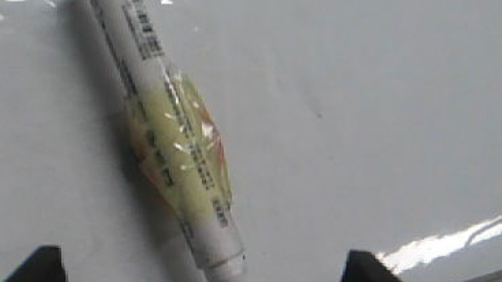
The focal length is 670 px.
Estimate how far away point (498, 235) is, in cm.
27.4
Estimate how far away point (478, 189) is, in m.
0.276
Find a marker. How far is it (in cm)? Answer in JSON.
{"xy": [171, 135], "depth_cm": 20.3}
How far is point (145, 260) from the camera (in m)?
0.216
